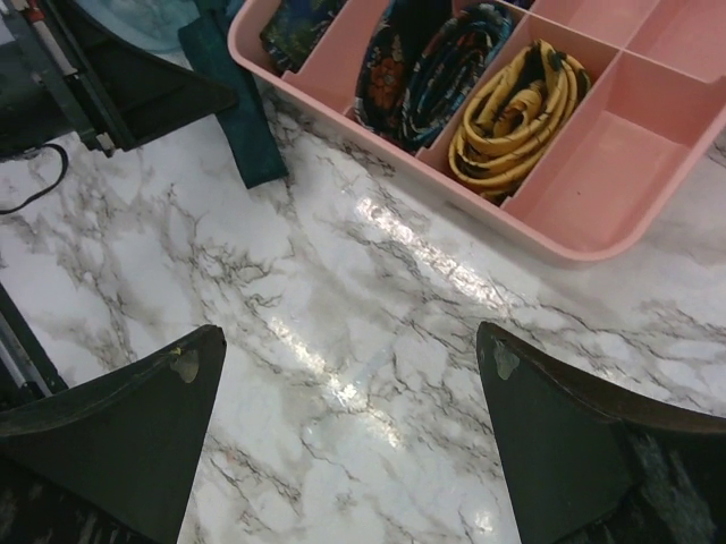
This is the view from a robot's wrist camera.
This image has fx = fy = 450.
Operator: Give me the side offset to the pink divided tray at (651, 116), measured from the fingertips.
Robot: 7.3 inches to the right
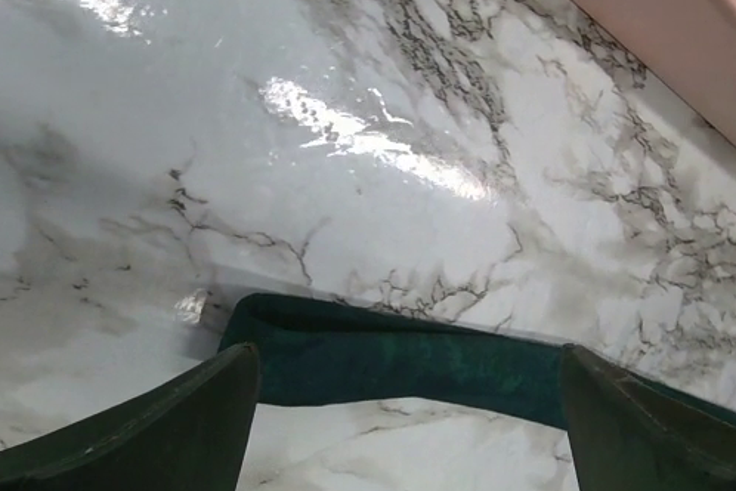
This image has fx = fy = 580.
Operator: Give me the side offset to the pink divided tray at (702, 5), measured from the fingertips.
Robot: 3.8 inches to the right
